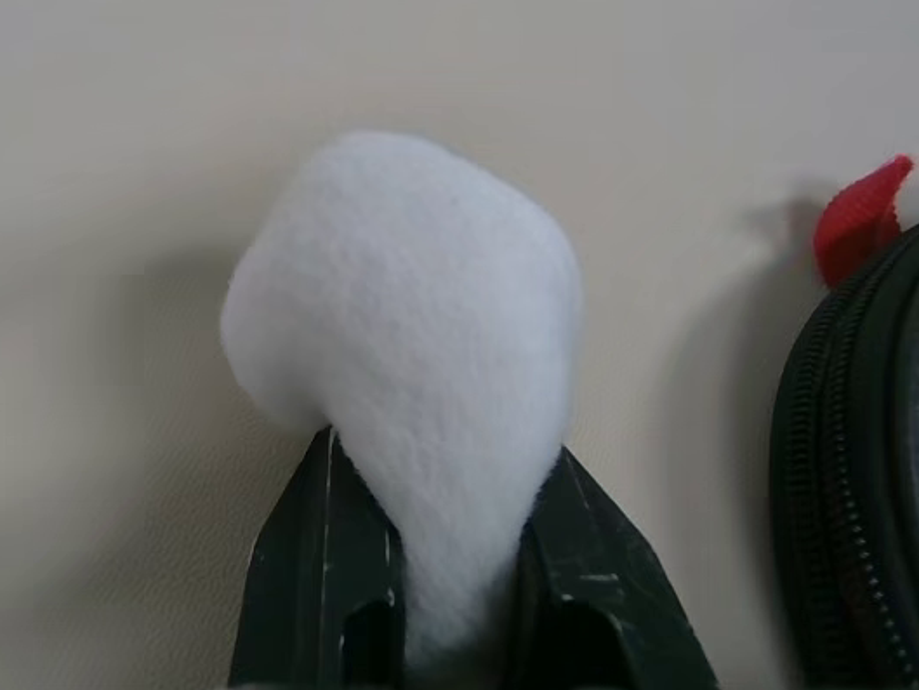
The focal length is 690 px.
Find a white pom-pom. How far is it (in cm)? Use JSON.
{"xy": [403, 310], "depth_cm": 6.5}
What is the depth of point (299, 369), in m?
0.073
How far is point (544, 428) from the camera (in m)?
0.066
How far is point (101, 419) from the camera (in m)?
0.101
